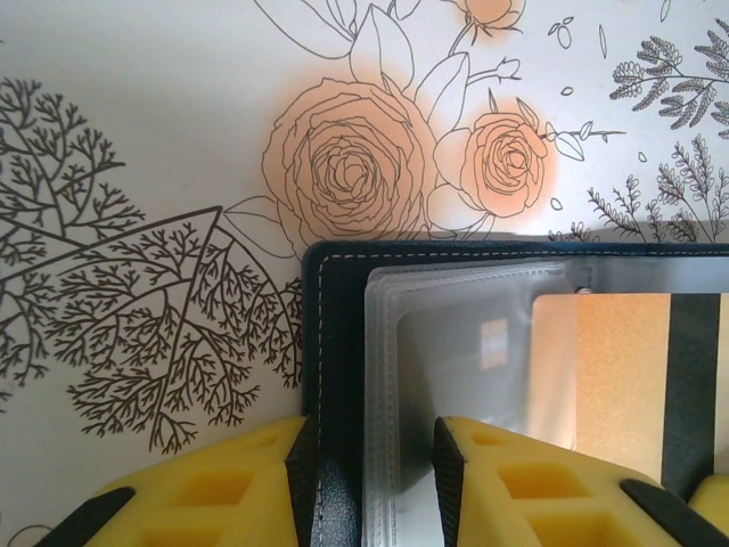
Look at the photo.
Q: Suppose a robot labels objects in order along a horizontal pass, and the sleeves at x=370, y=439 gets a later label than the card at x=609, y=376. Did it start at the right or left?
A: right
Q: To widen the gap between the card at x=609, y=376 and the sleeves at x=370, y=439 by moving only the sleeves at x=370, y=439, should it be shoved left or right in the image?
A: left
